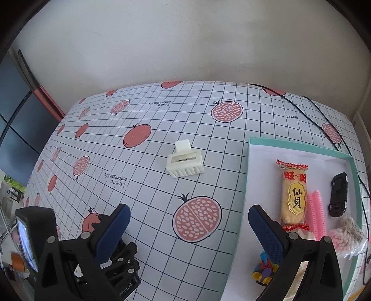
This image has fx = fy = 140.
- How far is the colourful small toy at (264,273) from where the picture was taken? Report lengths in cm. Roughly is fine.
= 10
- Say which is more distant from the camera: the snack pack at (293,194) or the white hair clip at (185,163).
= white hair clip
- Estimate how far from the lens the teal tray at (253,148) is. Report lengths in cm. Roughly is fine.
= 21
